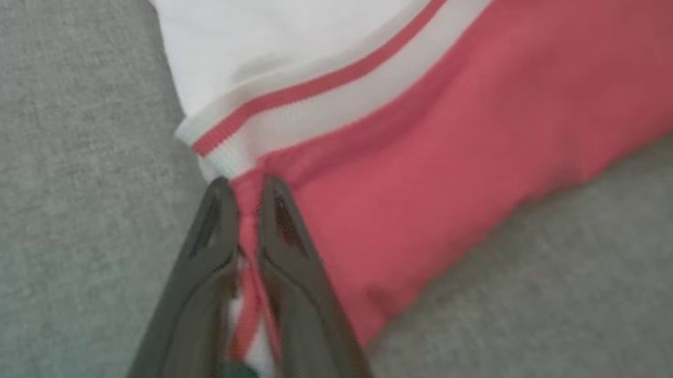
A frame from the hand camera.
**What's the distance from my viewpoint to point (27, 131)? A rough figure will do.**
0.09 m

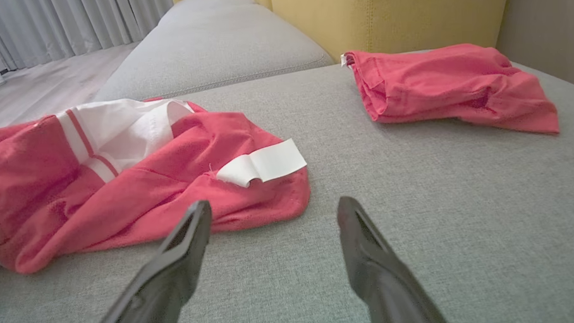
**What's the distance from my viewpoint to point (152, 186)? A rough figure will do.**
0.21 m

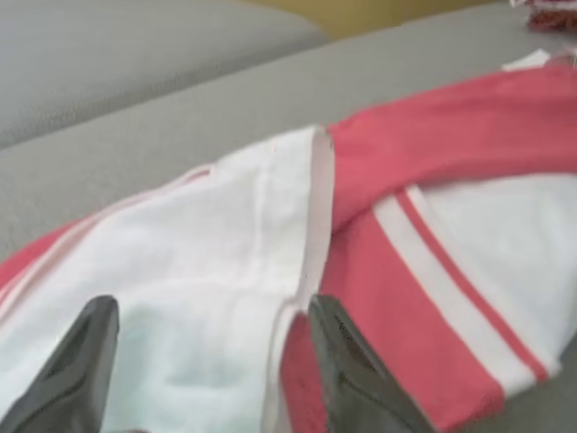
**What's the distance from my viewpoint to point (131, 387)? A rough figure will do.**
0.13 m

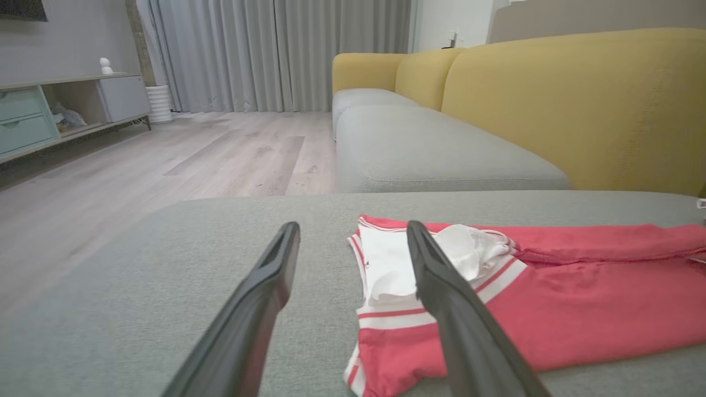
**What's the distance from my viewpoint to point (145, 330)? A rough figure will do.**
0.21 m

